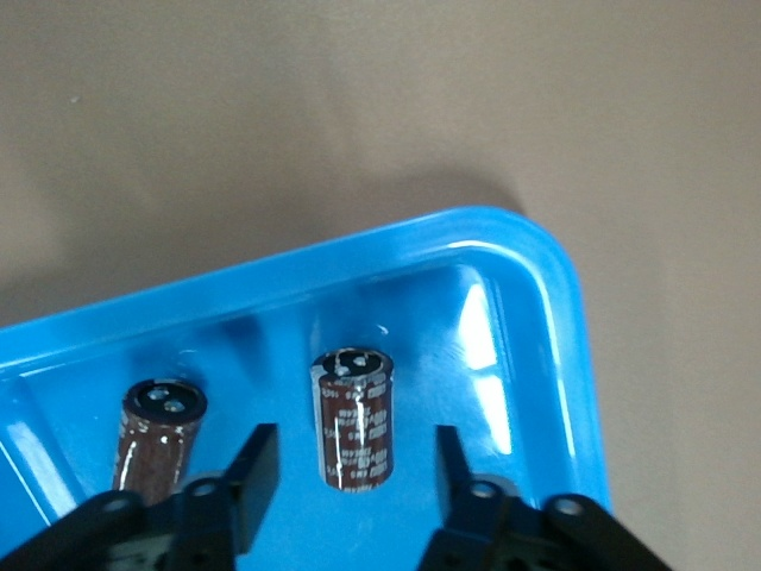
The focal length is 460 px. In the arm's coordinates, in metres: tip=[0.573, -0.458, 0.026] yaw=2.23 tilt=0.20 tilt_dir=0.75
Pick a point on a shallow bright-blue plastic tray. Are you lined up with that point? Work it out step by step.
Shallow bright-blue plastic tray: pixel (559, 357)
Spot straight below the gripper: (355, 464)
Offset right in the picture ≈ 0.069 m
Offset up in the picture ≈ 0.040 m
Picture right, in the arm's axes = (cos(yaw), sin(yaw)) = (cos(2.23), sin(2.23)) = (-0.612, 0.790)
Picture up, in the arm's axes = (-sin(yaw), cos(yaw)) = (-0.790, -0.612)
Move = offset right × picture right + offset up × picture up = 0.069 × (-0.612, 0.790) + 0.040 × (-0.790, -0.612) = (-0.074, 0.030) m
Target = tip + move = (0.573, -0.458) + (-0.074, 0.030) = (0.499, -0.428) m
Length of the move = √((-0.074)² + 0.030²) = 0.080 m
Lined up (within 0.02 m)? 0.080 ≥ 0.02, so no
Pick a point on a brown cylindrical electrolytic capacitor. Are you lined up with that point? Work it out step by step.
Brown cylindrical electrolytic capacitor: pixel (353, 416)
Spot straight below the gripper: (355, 464)
Offset right in the picture ≈ 0.000 m
Offset up in the picture ≈ 0.020 m
Picture right, in the arm's axes = (cos(yaw), sin(yaw)) = (cos(2.23), sin(2.23)) = (-0.612, 0.790)
Picture up, in the arm's axes = (-sin(yaw), cos(yaw)) = (-0.790, -0.612)
Move = offset right × picture right + offset up × picture up = 0.000 × (-0.612, 0.790) + 0.020 × (-0.790, -0.612) = (-0.016, -0.012) m
Target = tip + move = (0.573, -0.458) + (-0.016, -0.012) = (0.557, -0.470) m
Length of the move = √((-0.016)² + (-0.012)²) = 0.02000 m
Lined up (within 0.02 m)? 0.02000 ≥ 0.02, so no
